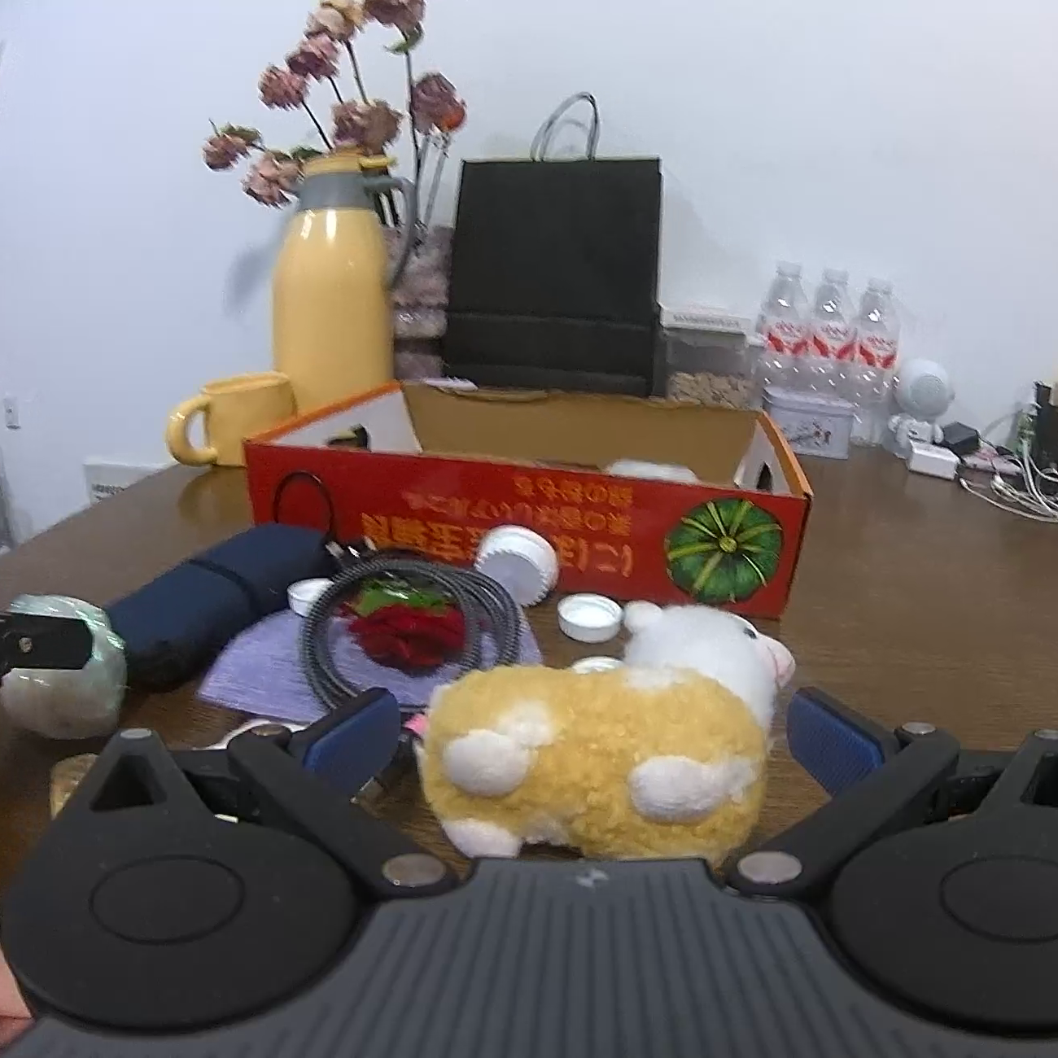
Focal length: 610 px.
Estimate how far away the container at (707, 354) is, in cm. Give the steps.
Real size ~ 10.3 cm
Opposite edges: (663, 357), (754, 359)
Size in the image = sqrt((754 - 663)**2 + (359 - 357)**2) = 91 px
Depth = focal length * real size / size in the image = 610 * 10.3 / 91 = 69.0 cm
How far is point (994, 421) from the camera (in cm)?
72.9
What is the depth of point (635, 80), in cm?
63.3
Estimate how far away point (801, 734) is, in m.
0.123
